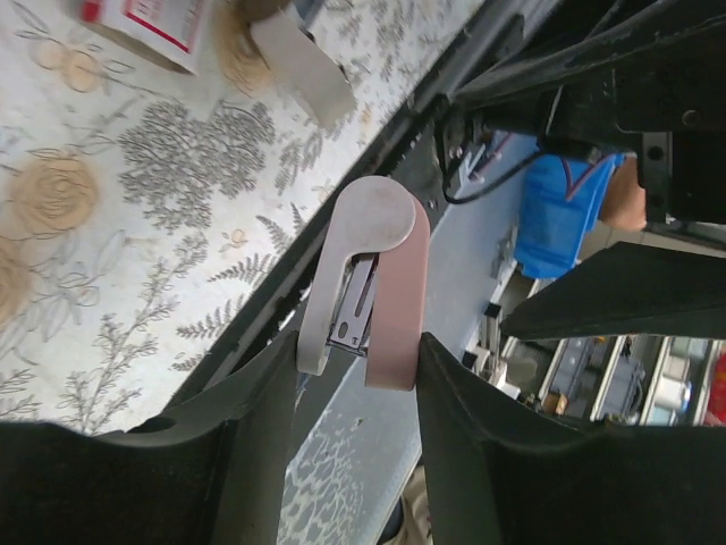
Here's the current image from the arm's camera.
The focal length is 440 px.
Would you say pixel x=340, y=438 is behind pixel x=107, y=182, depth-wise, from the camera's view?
yes
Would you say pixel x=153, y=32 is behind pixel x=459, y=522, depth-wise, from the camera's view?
yes
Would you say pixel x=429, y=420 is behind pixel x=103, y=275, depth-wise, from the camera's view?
no
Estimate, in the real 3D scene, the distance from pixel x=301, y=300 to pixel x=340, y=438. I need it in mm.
197
